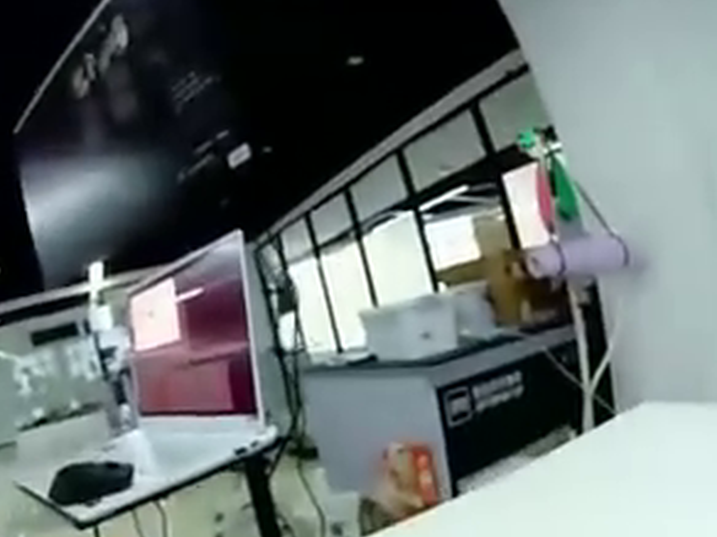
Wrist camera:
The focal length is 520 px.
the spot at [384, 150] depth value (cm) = 487.5
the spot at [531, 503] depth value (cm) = 54.0
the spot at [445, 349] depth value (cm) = 221.6
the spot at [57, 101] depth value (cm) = 72.5
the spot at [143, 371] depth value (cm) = 77.2
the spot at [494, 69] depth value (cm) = 359.0
